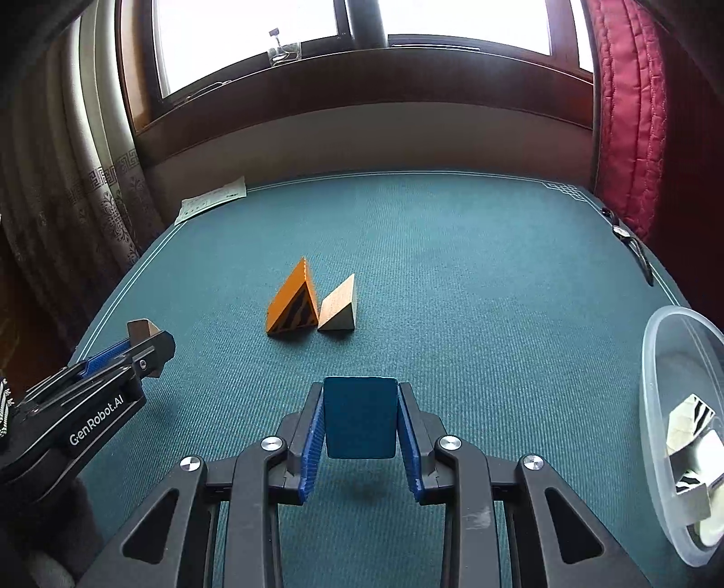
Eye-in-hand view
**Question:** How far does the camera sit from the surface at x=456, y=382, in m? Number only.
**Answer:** 0.161

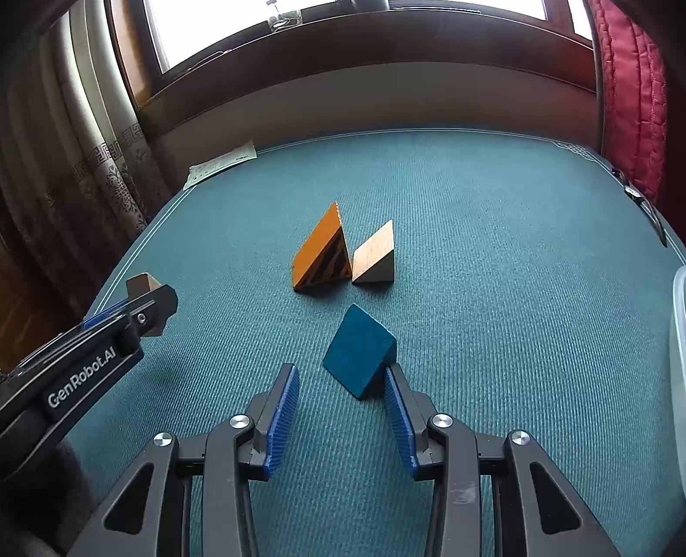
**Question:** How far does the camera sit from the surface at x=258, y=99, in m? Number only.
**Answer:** 0.437

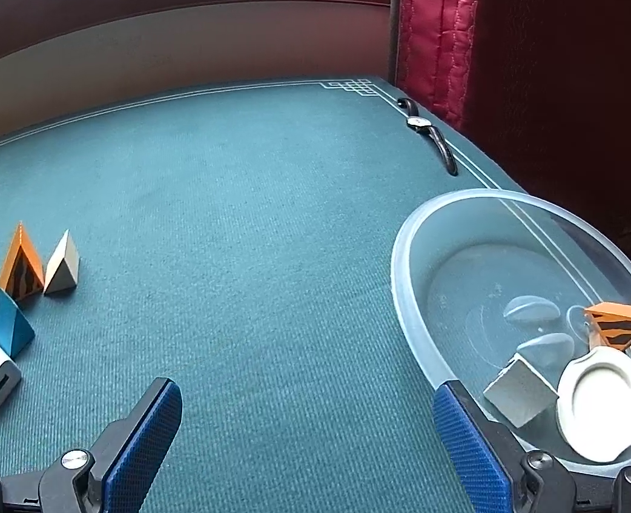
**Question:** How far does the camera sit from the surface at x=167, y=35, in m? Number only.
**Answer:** 0.456

